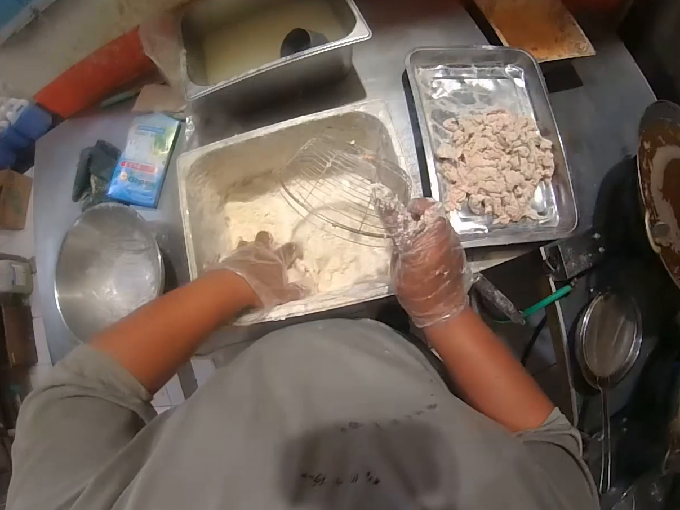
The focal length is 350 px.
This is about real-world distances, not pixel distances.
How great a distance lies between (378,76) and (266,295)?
1.607 feet

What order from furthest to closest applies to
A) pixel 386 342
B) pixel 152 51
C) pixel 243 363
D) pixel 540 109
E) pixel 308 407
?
pixel 540 109, pixel 152 51, pixel 386 342, pixel 243 363, pixel 308 407

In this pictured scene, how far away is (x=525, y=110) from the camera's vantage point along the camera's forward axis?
574 millimetres

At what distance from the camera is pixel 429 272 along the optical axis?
14.42 inches

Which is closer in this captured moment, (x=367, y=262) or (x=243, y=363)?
(x=243, y=363)

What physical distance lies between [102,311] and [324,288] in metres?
0.451

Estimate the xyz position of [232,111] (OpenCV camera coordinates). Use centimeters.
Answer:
(-20.7, -27.9, 61.3)

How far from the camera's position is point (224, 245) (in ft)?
1.827

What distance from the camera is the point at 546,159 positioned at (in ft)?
1.785

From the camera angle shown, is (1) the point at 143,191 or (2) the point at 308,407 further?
(1) the point at 143,191

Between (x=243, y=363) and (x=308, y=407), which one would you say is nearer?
(x=308, y=407)

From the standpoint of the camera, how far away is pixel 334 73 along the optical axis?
57.4cm

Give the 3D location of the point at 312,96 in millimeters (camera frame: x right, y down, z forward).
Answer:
(-48, -300, 608)

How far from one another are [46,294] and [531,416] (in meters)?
0.993

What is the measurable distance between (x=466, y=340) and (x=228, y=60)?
0.628m

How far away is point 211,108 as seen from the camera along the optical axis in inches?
23.84

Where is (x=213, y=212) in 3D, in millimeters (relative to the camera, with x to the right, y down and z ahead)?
(-206, -69, 538)

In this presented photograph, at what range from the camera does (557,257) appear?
704 millimetres

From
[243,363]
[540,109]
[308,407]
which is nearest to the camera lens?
[308,407]

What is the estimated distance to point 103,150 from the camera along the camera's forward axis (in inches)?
22.93

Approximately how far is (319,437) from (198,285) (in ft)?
0.746

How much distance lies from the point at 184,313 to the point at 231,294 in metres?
0.065

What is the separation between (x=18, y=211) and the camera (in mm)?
1422
